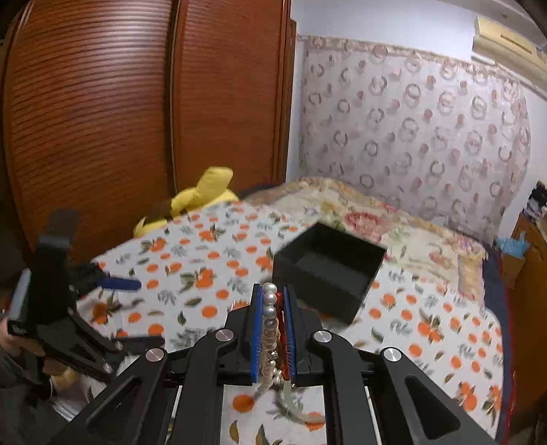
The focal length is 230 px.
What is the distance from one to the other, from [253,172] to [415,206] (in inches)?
60.08

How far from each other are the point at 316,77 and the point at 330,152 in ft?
2.652

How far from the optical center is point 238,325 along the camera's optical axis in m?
0.085

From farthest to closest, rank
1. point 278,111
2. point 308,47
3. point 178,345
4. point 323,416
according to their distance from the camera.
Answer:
point 308,47 → point 278,111 → point 178,345 → point 323,416

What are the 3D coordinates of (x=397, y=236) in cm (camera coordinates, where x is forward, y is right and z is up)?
(102.1, 62.8, -6.6)

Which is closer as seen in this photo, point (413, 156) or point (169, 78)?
point (169, 78)

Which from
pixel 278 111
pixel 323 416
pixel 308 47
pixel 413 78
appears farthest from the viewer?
pixel 308 47

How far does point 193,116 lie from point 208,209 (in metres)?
0.567

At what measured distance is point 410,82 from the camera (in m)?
1.412

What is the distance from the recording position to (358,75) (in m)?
1.673

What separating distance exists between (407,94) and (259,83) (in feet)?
4.433

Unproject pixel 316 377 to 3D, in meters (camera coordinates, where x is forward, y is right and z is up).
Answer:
(0.062, 0.015, -0.052)

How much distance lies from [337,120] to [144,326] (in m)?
2.230

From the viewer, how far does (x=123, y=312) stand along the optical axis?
245 millimetres

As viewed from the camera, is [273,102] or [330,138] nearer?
[273,102]

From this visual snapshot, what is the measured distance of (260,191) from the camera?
4.139 feet

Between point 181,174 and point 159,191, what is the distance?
0.394ft

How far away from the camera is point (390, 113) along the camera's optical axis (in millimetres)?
1651

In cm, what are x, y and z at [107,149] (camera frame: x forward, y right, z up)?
(63.0, -60.4, 27.8)

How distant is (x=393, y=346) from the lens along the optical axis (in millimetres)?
227

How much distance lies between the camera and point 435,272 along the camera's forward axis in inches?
30.54

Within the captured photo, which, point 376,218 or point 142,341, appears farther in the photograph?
point 376,218

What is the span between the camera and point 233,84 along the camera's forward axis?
94.8cm
